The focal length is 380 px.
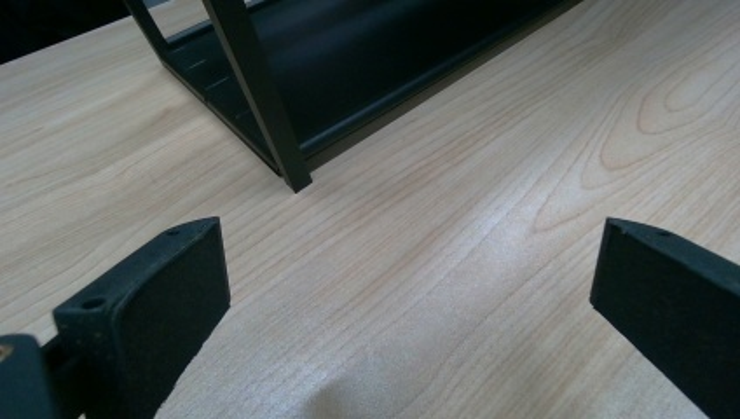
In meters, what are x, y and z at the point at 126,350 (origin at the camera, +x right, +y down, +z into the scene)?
(-0.039, 0.023, 0.061)

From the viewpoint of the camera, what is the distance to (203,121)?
0.839ft

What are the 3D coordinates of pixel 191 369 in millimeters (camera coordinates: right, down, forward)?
(-66, 59, 138)

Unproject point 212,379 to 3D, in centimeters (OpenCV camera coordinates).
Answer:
(-5.7, 6.1, 13.5)

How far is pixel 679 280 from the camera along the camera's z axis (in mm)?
67

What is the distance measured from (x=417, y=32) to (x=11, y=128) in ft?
1.051

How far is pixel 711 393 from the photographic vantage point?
0.209 feet

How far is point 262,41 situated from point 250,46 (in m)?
0.174

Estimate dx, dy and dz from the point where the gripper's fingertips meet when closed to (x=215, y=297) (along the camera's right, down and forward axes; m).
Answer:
(-0.046, 0.013, -0.024)

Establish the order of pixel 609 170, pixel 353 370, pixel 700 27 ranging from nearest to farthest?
pixel 353 370, pixel 609 170, pixel 700 27

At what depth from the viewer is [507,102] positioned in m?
0.217

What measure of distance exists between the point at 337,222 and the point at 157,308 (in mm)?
110

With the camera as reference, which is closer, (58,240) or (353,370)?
(353,370)

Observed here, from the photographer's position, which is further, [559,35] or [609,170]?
[559,35]

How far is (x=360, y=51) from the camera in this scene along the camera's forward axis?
10.29 inches

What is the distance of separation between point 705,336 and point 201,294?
96mm

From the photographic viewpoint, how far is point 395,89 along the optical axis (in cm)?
22.0

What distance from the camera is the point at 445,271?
150 millimetres

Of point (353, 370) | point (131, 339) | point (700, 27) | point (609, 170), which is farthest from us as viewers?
point (700, 27)

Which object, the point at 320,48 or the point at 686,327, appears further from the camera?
the point at 320,48

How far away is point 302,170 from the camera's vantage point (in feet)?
0.621

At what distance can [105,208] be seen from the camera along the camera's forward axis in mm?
209

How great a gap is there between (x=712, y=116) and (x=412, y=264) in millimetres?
167

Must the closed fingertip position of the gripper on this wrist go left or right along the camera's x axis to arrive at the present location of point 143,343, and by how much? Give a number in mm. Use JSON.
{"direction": "left", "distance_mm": 49}

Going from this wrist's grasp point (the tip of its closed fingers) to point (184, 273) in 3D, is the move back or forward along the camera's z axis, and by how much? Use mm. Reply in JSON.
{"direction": "back", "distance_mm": 37}

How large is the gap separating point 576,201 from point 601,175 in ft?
0.068

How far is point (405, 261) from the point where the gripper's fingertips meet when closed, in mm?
45
